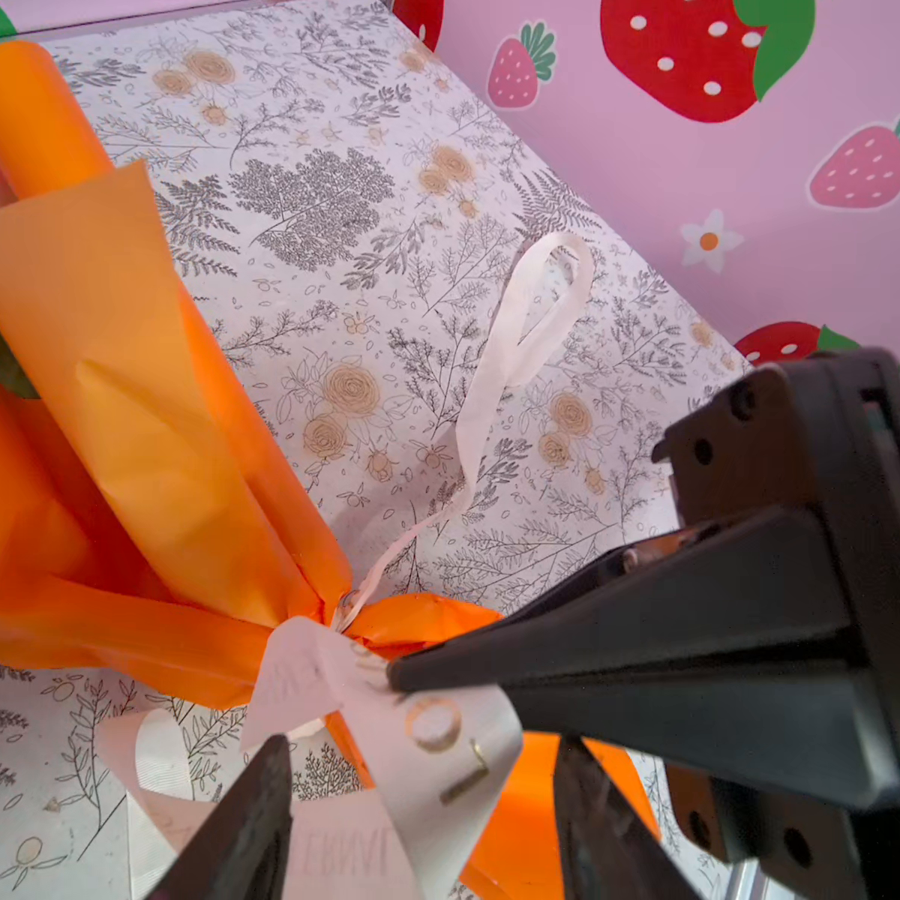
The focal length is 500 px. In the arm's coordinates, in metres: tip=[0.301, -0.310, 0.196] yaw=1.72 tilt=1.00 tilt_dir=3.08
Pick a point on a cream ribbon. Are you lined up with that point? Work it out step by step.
Cream ribbon: pixel (515, 354)
Where the gripper would land if lowered straight down: (422, 763)
Offset right in the image ≈ 0.141 m
Offset up in the image ≈ 0.278 m
Image right, in the arm's axes = (cos(yaw), sin(yaw)) = (cos(1.72), sin(1.72)) = (-0.149, 0.989)
Image up, in the arm's axes = (-sin(yaw), cos(yaw)) = (-0.989, -0.149)
Move = offset right × image right + offset up × image up = 0.141 × (-0.149, 0.989) + 0.278 × (-0.989, -0.149) = (-0.296, 0.098) m
Target = tip + move = (0.301, -0.310) + (-0.296, 0.098) = (0.005, -0.212) m
Distance to move = √((-0.296)² + 0.098²) = 0.312 m
Lined up (within 0.02 m)? 0.312 ≥ 0.02, so no
